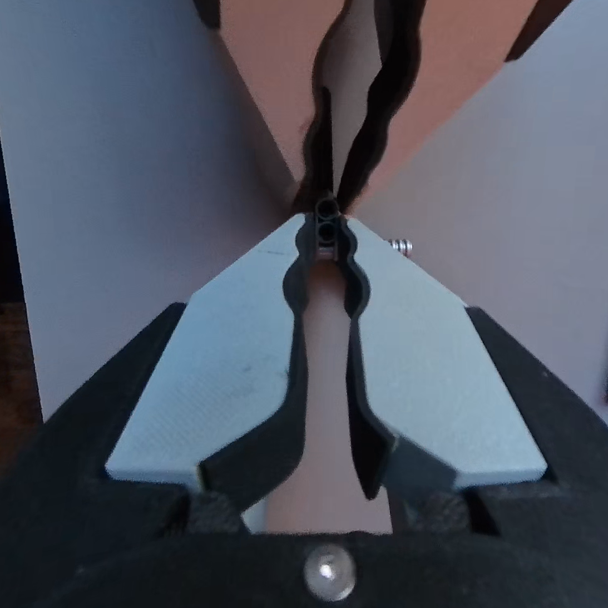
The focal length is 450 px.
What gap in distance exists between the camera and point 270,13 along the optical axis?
82 millimetres

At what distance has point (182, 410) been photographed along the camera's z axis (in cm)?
7.6

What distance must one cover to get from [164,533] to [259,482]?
0.054 feet

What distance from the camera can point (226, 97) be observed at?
0.153 metres

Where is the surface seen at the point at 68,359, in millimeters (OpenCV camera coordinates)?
(-96, 21, 193)

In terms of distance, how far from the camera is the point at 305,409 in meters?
0.083

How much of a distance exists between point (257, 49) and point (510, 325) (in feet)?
0.453

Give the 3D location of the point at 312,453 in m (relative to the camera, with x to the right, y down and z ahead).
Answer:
(0.005, 0.063, 0.199)

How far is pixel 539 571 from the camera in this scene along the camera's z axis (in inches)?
2.03

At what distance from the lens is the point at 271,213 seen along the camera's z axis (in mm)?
166

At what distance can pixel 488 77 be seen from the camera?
0.097m

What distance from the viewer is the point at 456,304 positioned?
9.5cm

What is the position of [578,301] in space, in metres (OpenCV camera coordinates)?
(0.107, -0.001, 0.168)

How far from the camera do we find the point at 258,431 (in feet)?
0.235
